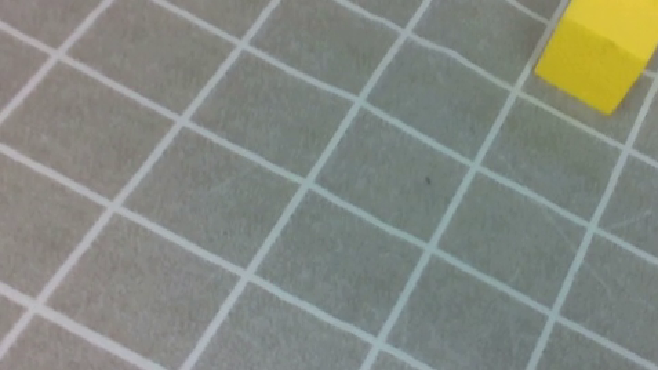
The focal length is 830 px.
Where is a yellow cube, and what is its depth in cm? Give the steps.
Pixel: (611, 28)
Edge pixels: (564, 12), (648, 59)
Apparent span = sqrt((648 - 564)^2 + (59 - 12)^2) = 96 px
Actual span: about 3.5 cm
Depth = focal length * actual span / apparent span = 830 * 3.5 / 96 = 30.3 cm
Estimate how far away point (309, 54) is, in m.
0.315
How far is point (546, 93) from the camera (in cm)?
33.2
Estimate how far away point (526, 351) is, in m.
0.285
